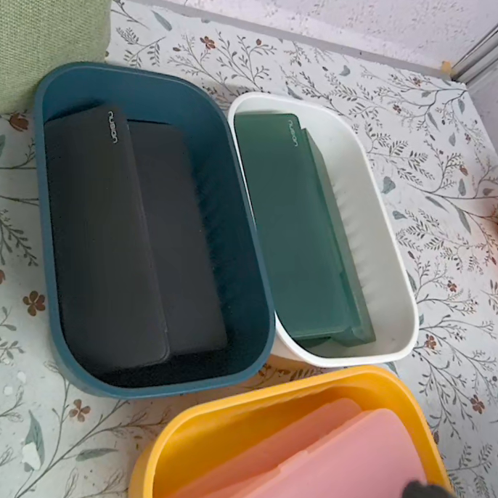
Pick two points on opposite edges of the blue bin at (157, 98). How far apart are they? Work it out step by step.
True size ≈ 24.3 cm
Edge pixels: (138, 70), (169, 394)
Apparent size = √((169 - 138)² + (394 - 70)²) = 325 px
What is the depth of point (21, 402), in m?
0.325
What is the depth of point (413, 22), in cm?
71.0
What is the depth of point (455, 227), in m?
0.613
